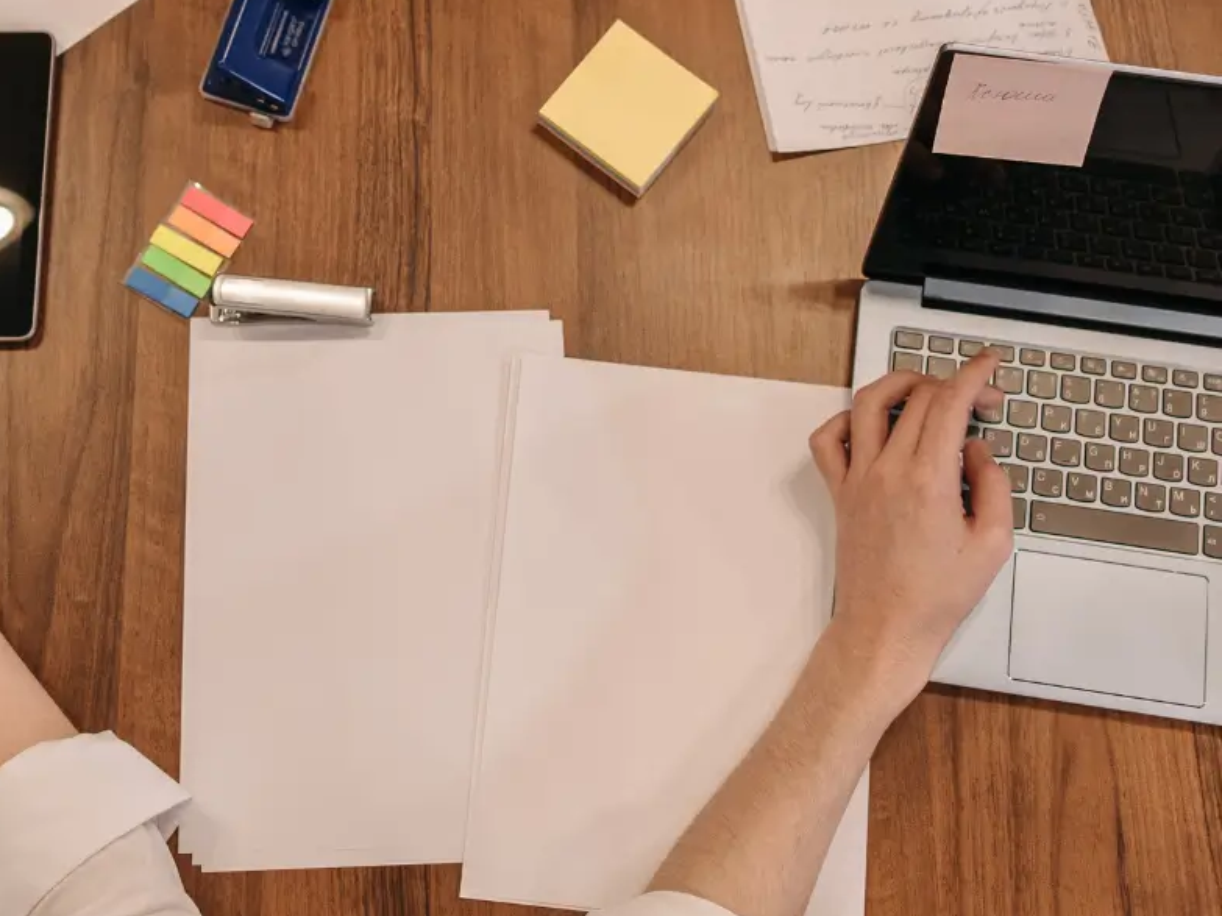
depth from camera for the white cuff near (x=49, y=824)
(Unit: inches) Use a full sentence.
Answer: In camera coordinates, the white cuff near (x=49, y=824) has a depth of 37.5 in.
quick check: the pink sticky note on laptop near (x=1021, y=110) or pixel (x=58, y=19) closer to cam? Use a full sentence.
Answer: From the camera's viewpoint, the closer of the pink sticky note on laptop near (x=1021, y=110) and pixel (x=58, y=19) is the pink sticky note on laptop near (x=1021, y=110).
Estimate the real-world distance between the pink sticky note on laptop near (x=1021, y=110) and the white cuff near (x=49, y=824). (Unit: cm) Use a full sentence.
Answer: The vector from the pink sticky note on laptop near (x=1021, y=110) to the white cuff near (x=49, y=824) has a length of 59.7 cm.
